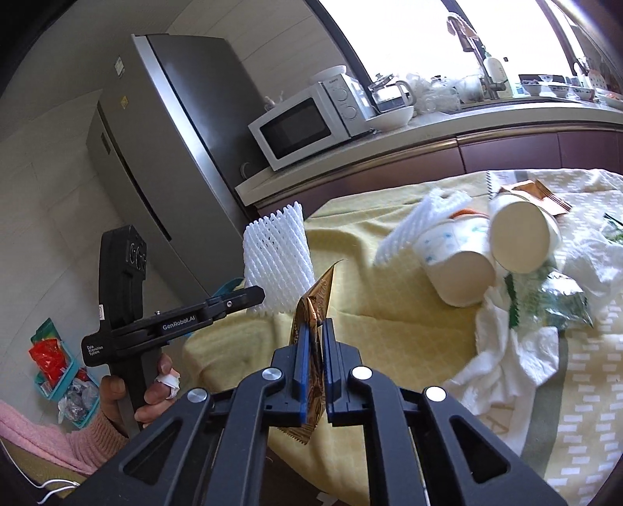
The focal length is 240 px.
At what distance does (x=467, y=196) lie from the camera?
17.0cm

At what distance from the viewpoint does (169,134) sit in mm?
658

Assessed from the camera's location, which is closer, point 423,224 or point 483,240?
point 483,240

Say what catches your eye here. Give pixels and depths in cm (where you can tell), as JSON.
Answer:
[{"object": "green-printed plastic wrapper", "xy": [561, 304]}, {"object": "tabletop", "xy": [389, 323], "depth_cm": 19.8}, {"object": "gold snack wrapper", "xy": [312, 311], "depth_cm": 11.7}]

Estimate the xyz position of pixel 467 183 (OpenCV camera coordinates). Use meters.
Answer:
(0.250, -0.140, 0.312)

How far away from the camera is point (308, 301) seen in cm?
12.1

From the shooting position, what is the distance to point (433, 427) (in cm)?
4.9

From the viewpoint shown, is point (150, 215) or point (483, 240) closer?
point (483, 240)

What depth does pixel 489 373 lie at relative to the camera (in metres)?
0.101

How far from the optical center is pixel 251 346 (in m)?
0.259

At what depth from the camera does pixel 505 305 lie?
125mm

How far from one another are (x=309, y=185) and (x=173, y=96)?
0.657 meters

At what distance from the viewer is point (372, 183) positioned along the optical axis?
2.140 ft

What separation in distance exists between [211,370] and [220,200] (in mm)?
691

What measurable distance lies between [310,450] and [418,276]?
0.609 ft

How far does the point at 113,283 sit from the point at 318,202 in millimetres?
688

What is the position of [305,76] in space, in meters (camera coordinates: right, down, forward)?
(-0.038, -0.992, 0.933)
